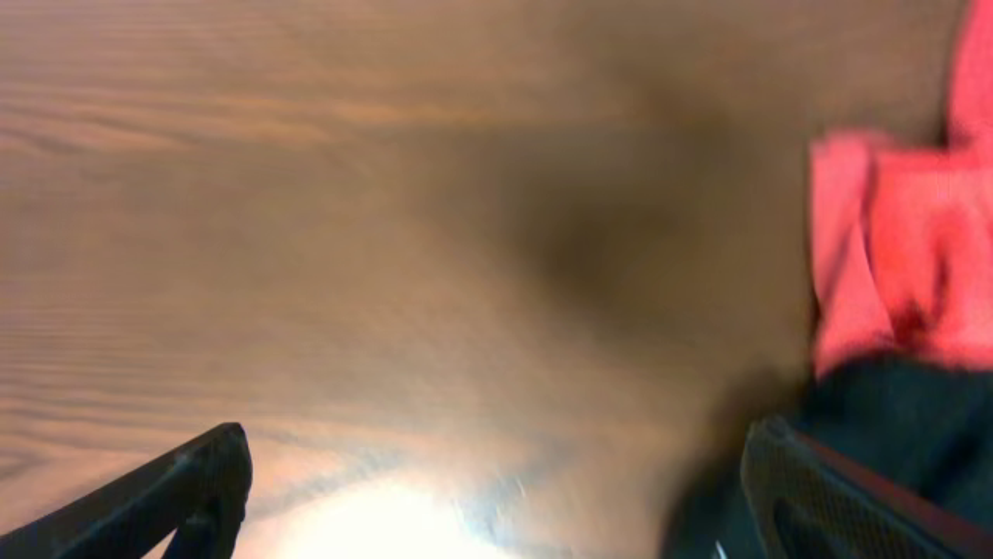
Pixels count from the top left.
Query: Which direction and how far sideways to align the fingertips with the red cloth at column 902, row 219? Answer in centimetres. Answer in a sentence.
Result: The left/right displacement of the red cloth at column 902, row 219 relative to the tool tip is 21 centimetres right.
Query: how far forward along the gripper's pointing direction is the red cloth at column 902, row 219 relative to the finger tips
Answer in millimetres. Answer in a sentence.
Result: For the fingertips to be even with the red cloth at column 902, row 219, the arm must advance 176 millimetres.
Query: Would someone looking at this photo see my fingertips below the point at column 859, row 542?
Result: No.
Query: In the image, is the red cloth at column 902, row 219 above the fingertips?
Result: Yes.
